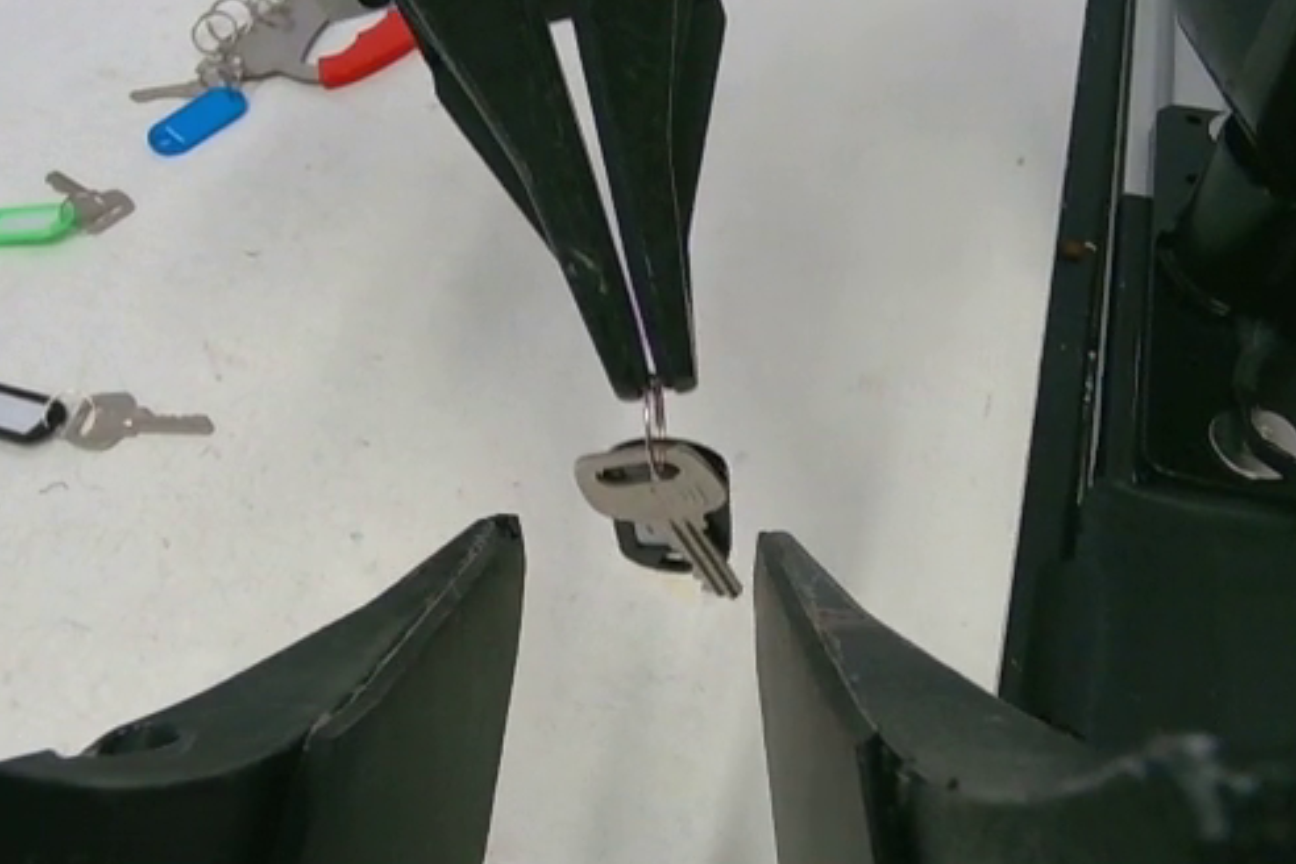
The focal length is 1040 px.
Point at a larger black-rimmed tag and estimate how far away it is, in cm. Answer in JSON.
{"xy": [19, 417], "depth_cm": 37.2}
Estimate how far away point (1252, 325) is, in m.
0.363
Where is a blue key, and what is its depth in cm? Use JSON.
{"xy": [217, 104], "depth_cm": 47.9}
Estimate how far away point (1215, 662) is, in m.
0.302
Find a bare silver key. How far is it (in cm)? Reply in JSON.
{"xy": [667, 496], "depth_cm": 17.7}
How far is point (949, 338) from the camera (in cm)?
38.1
